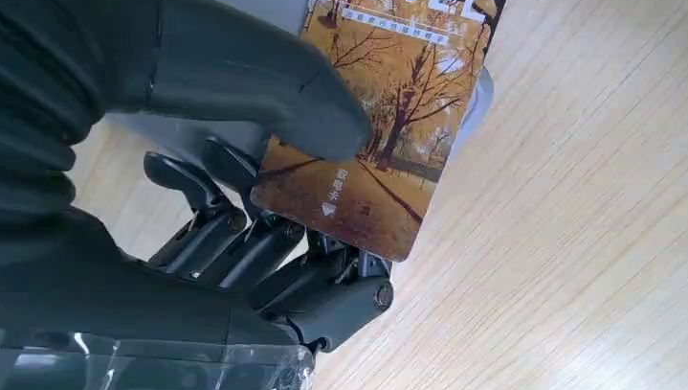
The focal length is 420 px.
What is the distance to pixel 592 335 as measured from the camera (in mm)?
224

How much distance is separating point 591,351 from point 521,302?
63mm

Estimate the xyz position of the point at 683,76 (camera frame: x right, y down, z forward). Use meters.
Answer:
(0.140, -0.049, 0.165)

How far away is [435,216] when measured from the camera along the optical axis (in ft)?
0.606

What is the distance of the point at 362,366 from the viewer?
0.223 m

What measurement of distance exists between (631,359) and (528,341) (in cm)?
7.0

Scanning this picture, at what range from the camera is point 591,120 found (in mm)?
171

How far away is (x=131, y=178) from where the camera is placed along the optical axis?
0.166 metres

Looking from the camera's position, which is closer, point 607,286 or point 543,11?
point 543,11

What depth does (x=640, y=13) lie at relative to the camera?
15.4 cm

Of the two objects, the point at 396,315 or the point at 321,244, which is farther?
the point at 396,315

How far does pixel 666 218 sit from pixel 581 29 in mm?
107

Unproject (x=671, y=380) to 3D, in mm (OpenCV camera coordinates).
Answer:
(202, 115, 244)

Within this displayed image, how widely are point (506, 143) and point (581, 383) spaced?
0.169 m

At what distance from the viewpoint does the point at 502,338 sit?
0.220m

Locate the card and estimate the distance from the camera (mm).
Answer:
(387, 114), 124 mm

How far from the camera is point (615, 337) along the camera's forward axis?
22.5cm
